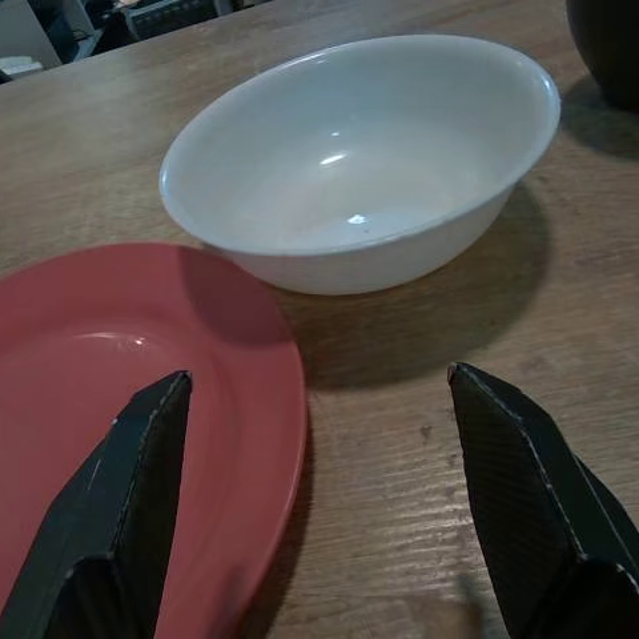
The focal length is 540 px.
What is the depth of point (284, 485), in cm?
15.8
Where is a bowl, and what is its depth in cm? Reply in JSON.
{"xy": [345, 172], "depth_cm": 26.9}
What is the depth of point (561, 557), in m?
0.067
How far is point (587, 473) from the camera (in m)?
0.074
